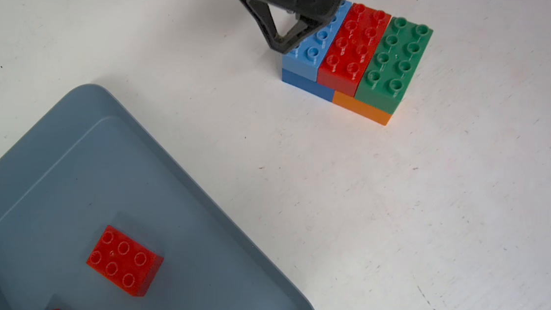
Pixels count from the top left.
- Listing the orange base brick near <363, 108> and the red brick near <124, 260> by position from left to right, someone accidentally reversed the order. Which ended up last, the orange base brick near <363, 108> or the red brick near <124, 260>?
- the red brick
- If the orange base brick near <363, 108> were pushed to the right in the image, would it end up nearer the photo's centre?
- no
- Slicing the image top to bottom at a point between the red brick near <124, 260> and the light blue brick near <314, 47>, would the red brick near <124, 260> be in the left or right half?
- left
